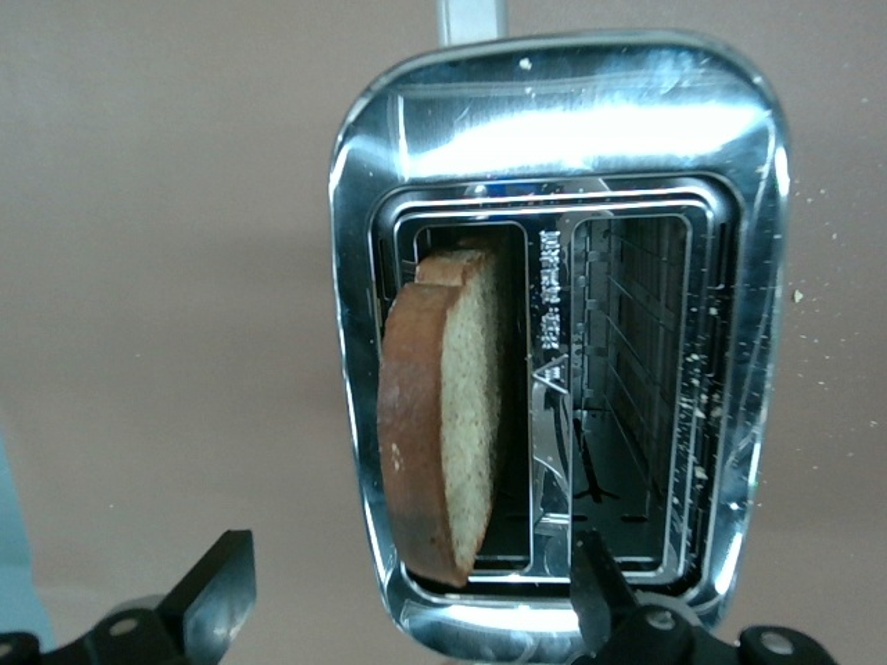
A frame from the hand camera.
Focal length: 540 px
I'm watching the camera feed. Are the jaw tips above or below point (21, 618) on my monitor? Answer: above
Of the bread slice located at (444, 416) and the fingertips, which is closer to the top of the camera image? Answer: the bread slice located at (444, 416)
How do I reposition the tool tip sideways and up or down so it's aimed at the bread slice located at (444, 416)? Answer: 0.9 centimeters to the right; 4.2 centimeters up
